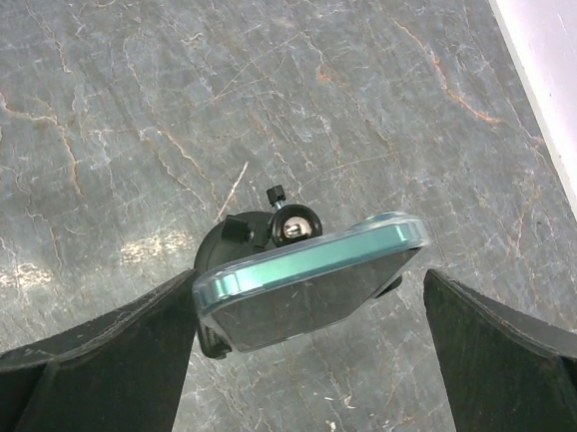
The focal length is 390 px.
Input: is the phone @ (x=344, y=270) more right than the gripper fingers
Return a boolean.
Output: True
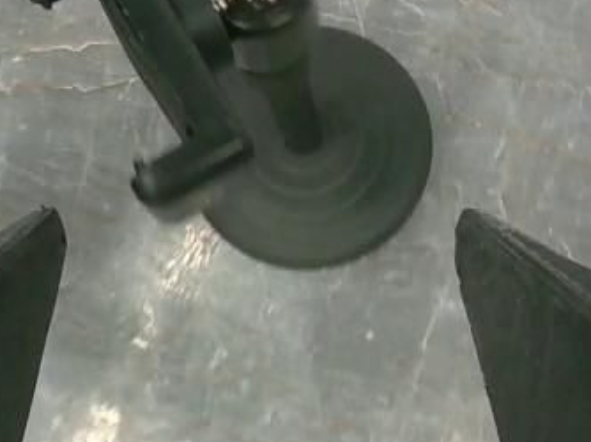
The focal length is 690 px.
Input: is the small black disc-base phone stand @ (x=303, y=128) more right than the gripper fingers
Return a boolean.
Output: True
